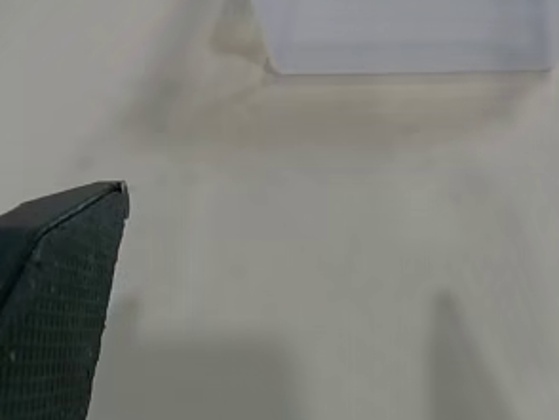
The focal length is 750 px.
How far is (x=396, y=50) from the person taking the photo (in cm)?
24.7

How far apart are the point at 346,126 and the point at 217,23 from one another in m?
0.08

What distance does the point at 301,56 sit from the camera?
0.26 meters

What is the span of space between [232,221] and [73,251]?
0.460 feet

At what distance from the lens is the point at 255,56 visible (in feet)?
0.90

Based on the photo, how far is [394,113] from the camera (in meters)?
0.24

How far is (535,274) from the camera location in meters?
0.19

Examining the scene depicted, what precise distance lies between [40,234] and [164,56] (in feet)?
0.71

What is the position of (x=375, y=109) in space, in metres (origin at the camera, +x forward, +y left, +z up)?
(0.245, -0.032, 0.033)

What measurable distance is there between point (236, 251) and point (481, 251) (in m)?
0.07

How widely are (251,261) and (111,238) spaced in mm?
115

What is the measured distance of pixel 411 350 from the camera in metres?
0.18

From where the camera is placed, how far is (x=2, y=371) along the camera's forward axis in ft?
0.22

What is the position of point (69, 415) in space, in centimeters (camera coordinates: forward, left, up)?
(8.2, 2.2, -2.2)

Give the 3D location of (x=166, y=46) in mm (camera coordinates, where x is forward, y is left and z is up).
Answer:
(289, 43, 64)

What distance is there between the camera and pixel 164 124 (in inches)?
10.24

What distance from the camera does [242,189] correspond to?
23.3 cm

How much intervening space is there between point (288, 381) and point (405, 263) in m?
0.04
